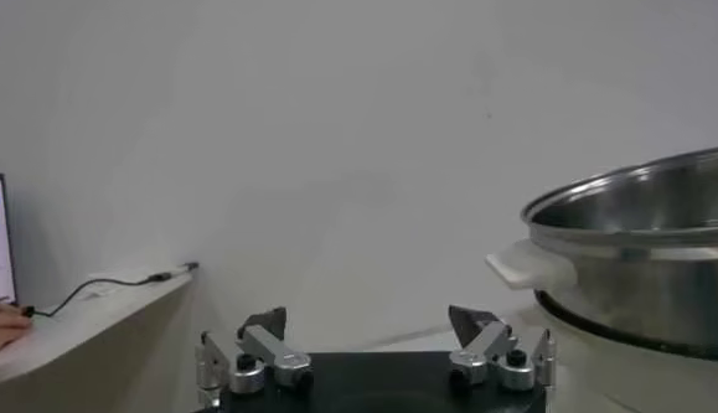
Does the steamer at (654,259) lie beyond 0.4 m of the camera?
no
Find the distance between the spot at (512,197) and the camera.
roughly 0.657 m
Judging by depth only, is the spot at (67,106) nearer to the viewer than the spot at (672,372)?
no
